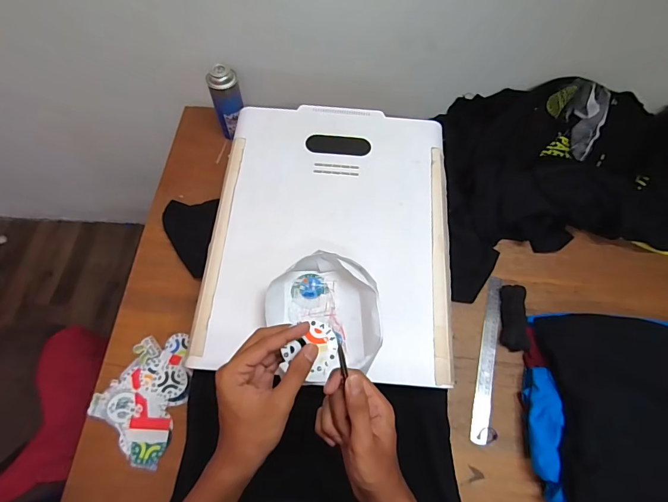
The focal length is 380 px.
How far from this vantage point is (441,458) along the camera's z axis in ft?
2.044

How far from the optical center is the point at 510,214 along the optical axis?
2.620 feet

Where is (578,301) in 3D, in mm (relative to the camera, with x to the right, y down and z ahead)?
(509, 106, 791)

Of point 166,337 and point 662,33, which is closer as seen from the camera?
point 166,337

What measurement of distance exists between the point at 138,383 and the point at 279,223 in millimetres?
386

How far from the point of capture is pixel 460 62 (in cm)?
89.0

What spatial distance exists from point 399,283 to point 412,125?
329 mm

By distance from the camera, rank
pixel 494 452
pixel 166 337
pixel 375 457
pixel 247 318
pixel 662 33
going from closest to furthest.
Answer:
pixel 375 457 < pixel 247 318 < pixel 494 452 < pixel 166 337 < pixel 662 33

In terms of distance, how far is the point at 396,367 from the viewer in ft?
1.856

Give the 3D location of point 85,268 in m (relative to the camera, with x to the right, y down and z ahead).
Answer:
(-1.046, 0.074, 1.602)

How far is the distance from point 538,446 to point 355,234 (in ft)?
1.548

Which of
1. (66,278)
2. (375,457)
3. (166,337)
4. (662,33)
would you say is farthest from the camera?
(66,278)

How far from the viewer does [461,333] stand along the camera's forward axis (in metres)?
0.763

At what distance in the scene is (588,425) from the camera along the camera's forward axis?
23.98 inches

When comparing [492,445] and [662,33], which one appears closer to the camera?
[492,445]

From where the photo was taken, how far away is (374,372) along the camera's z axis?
55.8 cm

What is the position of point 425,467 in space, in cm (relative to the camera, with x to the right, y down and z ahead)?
(14.9, 35.1, 61.5)

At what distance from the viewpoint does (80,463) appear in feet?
2.082

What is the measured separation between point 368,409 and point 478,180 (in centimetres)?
57.6

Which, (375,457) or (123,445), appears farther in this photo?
(123,445)

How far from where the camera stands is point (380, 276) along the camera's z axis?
618mm

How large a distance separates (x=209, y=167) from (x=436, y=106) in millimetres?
580

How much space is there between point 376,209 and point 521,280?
1.240 feet
